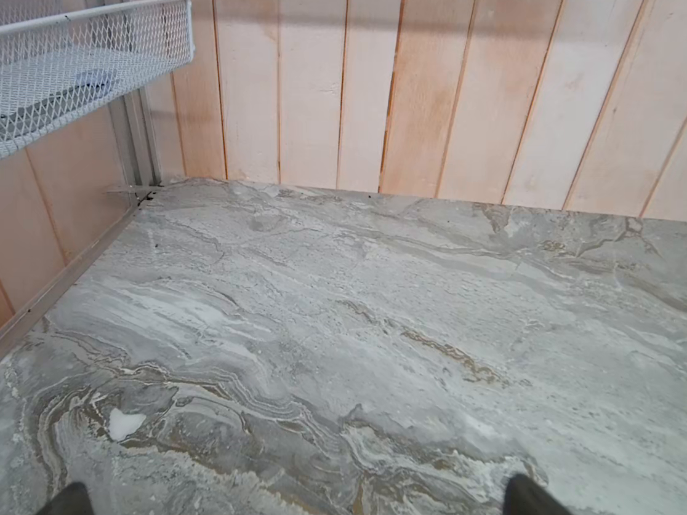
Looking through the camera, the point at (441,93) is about 432 millimetres away.
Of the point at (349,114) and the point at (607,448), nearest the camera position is the point at (607,448).
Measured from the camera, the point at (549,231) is 413 millimetres away.
